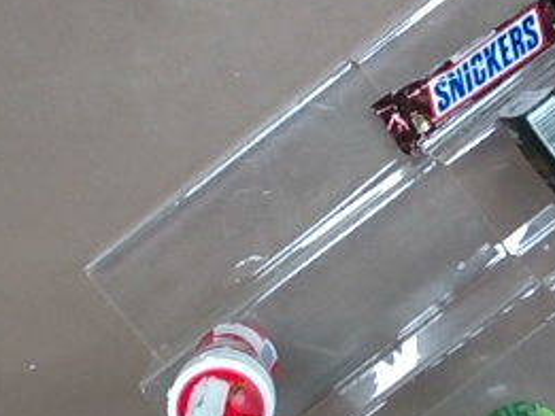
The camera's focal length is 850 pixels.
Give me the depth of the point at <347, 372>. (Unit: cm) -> Roughly 59 cm.
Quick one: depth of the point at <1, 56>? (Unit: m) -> Roughly 0.59 m.
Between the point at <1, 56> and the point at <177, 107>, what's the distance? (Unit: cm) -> Roughly 12 cm.
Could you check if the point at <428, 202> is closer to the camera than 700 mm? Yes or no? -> Yes.
